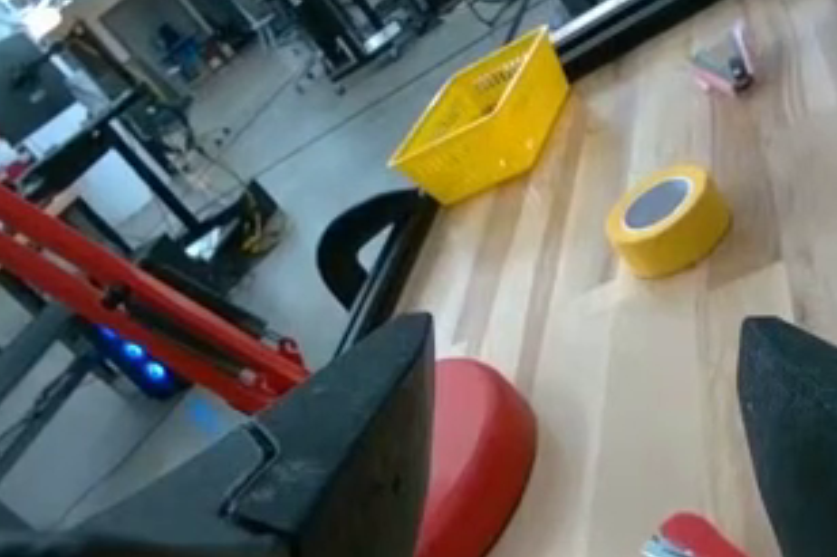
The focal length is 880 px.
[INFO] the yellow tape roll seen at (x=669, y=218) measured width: 57 mm
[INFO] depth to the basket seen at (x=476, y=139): 664 mm
